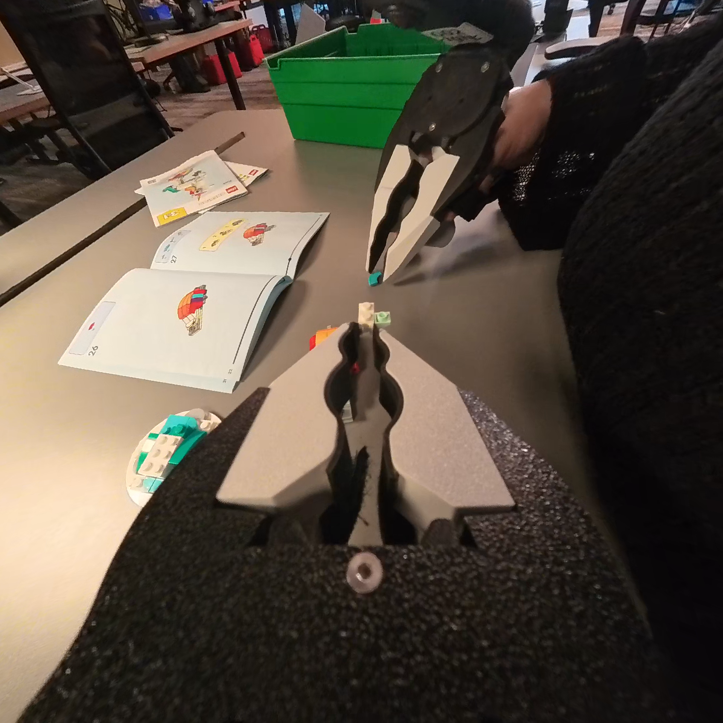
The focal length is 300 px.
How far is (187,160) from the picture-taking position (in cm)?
50.6

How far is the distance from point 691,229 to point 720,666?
5.98 inches

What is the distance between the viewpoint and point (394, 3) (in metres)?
0.16

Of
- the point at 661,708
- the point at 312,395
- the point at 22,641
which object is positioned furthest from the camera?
the point at 22,641

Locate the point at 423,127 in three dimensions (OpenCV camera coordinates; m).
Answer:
(0.047, -0.176, 0.228)

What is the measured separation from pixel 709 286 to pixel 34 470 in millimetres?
355

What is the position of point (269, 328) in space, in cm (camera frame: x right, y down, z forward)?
(-7.8, -2.8, 25.9)

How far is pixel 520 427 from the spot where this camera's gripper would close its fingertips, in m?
0.11

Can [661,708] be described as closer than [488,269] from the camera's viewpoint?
Yes

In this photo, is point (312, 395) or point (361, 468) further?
point (361, 468)

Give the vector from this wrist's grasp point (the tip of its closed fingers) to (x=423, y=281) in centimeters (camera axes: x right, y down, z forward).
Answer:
(5.5, -5.6, 11.8)

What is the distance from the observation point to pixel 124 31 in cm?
410.3

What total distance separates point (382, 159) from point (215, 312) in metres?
0.19

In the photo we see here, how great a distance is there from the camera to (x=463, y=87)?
0.679 feet

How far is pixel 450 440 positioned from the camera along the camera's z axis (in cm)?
7.8

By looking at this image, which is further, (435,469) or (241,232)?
(241,232)

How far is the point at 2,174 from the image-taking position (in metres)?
3.07

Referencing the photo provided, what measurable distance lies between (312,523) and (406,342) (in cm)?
17.4

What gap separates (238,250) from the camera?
31.6cm

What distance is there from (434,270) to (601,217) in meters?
0.15

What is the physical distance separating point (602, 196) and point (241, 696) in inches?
7.83

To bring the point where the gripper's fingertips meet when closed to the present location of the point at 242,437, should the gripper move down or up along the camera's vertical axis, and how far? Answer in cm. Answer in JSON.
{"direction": "down", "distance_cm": 3.5}

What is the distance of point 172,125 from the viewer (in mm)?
3409

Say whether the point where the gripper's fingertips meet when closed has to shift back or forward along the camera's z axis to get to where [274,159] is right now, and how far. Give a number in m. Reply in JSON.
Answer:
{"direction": "forward", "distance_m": 0.329}

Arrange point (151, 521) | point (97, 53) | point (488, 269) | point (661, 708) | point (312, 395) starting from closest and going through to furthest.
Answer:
point (661, 708)
point (151, 521)
point (312, 395)
point (488, 269)
point (97, 53)

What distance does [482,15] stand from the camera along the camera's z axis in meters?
0.18

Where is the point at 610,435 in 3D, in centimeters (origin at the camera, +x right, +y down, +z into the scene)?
(11.1, 3.3, 13.5)
